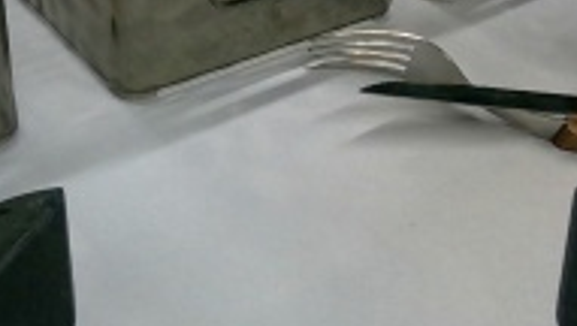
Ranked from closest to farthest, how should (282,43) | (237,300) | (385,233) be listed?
(237,300)
(385,233)
(282,43)

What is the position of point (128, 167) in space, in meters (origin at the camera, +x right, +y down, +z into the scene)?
(-0.053, 0.002, 0.217)

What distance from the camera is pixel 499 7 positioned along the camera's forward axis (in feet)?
1.157

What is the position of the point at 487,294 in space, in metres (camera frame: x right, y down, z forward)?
(0.061, 0.040, 0.202)

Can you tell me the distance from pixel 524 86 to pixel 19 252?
10.35 inches

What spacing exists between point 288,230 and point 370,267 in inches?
1.09

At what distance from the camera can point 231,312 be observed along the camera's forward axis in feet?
0.593

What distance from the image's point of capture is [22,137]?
0.219m

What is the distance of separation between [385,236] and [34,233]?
145mm

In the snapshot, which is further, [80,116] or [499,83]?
[499,83]

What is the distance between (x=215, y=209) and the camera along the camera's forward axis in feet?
0.687

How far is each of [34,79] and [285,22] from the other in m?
0.101

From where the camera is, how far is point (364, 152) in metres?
0.243

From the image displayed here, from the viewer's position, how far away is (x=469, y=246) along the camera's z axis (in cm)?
21.6

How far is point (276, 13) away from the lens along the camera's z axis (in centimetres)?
26.3

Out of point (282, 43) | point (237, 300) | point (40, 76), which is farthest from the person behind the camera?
point (282, 43)

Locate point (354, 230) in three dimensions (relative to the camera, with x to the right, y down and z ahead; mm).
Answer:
(21, 22, 213)

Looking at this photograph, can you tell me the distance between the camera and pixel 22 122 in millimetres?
224

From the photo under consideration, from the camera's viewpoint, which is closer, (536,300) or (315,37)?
(536,300)

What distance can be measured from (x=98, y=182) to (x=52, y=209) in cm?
12.1

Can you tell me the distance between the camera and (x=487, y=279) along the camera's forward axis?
0.207 metres

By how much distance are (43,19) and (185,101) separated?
7.7 cm

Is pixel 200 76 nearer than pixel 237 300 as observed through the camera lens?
No
